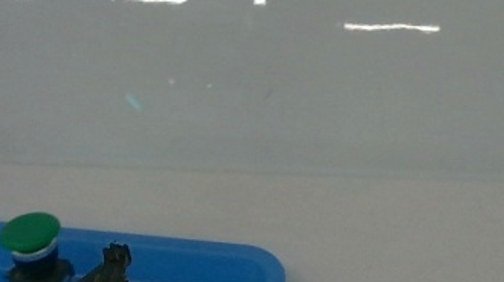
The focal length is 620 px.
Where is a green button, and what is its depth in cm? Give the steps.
Position in the image: (31, 232)
Edge pixels: (0, 232), (57, 232)
Apparent span = 57 − 0 = 57 px
Physical span ≈ 3.7 cm
Distance from the camera = focal length × physical span / apparent span = 620 × 3.7 / 57 = 40.2 cm
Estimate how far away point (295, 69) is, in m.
0.612
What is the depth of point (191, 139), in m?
0.633
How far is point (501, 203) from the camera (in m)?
0.594
